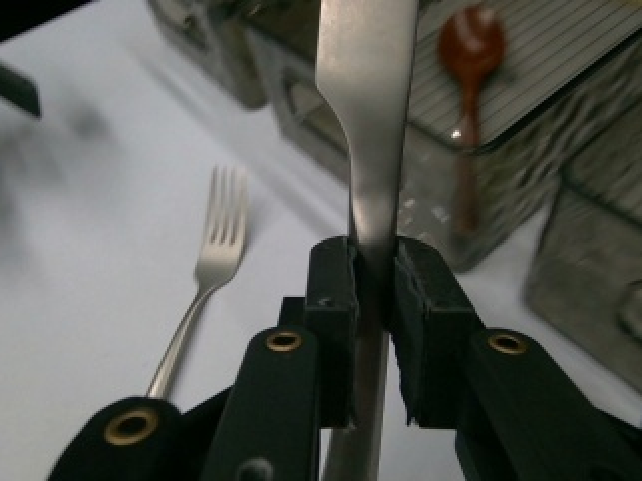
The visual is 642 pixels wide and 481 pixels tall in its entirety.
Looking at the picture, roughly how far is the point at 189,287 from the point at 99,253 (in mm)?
66

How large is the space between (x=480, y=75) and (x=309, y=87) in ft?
0.40

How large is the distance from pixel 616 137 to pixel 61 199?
302 millimetres

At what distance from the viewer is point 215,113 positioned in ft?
0.99

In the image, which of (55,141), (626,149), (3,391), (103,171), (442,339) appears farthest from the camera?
(55,141)

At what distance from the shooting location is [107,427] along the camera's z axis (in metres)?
0.05

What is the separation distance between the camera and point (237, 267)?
8.73 inches

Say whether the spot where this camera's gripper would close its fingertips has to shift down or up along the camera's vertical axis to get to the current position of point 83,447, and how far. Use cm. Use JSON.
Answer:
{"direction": "down", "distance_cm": 1.8}

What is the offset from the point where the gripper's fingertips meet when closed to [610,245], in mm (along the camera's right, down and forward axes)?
(74, -5, 12)

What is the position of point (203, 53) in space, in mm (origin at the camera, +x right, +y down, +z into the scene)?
(-79, -127, 294)

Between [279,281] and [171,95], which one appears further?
[171,95]

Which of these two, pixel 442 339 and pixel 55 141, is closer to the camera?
pixel 442 339

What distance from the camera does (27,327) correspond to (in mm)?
227

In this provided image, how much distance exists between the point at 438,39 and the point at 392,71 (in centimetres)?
22.8

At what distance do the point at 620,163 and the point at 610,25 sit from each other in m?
0.15

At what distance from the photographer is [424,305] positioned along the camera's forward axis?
0.07 meters

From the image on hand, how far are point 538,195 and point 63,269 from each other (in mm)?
251

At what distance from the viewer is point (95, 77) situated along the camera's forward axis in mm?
364

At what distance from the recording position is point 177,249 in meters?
0.24

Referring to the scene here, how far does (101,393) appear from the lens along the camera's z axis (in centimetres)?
19.7

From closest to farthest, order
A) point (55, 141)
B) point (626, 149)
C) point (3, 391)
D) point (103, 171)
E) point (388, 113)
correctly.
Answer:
point (388, 113) → point (626, 149) → point (3, 391) → point (103, 171) → point (55, 141)

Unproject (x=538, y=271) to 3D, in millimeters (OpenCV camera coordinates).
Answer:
(81, 12, 161)

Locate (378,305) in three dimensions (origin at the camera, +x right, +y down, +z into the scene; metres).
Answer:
(0.012, 0.014, 0.095)

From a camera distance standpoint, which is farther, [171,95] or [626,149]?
[171,95]

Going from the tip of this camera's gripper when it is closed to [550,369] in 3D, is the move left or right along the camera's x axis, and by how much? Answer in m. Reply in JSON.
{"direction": "right", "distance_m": 0.022}

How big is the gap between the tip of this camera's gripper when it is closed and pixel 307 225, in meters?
0.12

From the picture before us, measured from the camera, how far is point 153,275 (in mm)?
230
